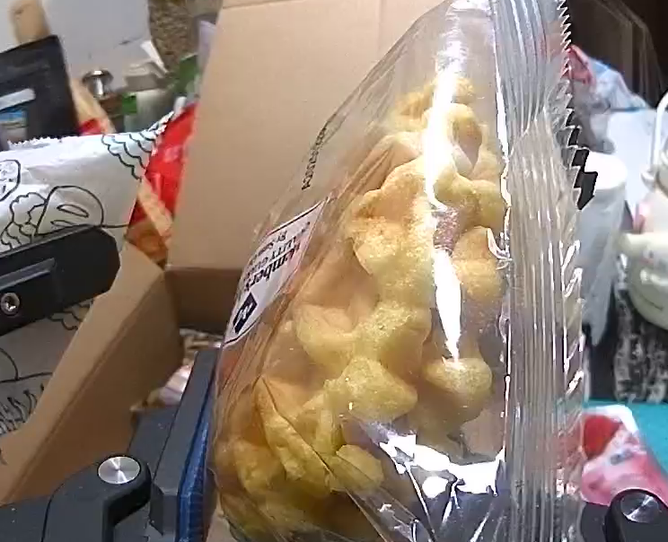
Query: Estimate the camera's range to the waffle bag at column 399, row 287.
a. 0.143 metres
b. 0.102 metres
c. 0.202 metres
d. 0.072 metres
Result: d
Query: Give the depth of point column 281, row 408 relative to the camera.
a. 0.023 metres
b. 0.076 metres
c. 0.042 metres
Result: b
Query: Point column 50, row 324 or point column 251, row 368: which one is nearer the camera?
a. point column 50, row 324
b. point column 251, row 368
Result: b
